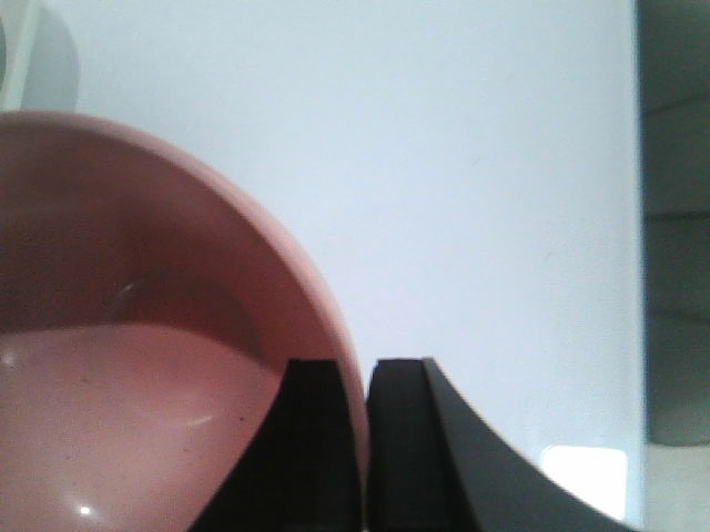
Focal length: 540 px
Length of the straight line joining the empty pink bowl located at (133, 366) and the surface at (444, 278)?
297 mm.
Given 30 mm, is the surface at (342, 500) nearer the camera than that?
No.
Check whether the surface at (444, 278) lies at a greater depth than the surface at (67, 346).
Yes.
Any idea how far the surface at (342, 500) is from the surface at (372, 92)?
382 mm.
